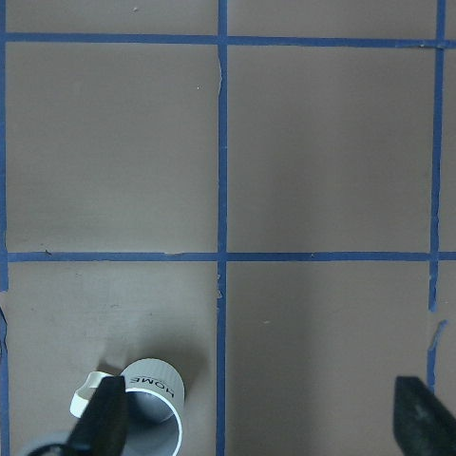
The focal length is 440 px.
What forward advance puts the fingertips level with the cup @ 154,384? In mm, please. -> around 248 millimeters
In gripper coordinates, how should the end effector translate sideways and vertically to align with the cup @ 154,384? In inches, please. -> 3.1 inches to the left, 4.7 inches down
